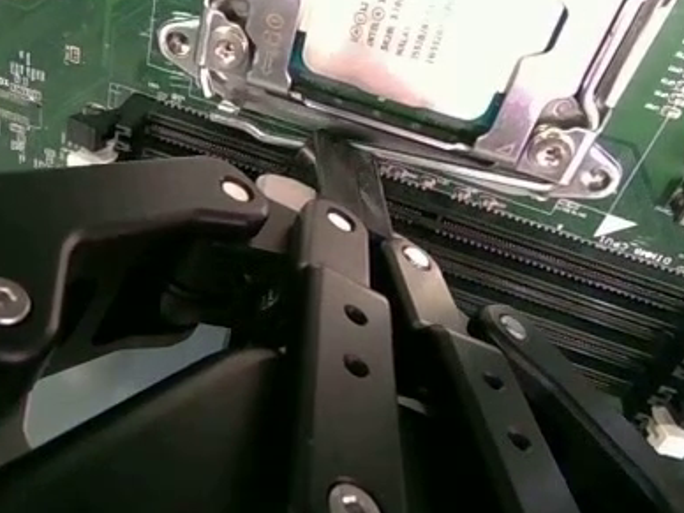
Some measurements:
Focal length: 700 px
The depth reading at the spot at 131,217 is 93 millimeters.
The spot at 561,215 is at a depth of 160 millimeters.
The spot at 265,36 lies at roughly 139 millimeters from the camera.
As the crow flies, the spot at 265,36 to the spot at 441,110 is 39 millimeters.
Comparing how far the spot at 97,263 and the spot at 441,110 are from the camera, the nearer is the spot at 97,263.
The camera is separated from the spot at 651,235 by 159 millimeters.
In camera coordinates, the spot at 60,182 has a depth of 91 millimeters.
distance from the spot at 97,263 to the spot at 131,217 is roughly 8 millimeters
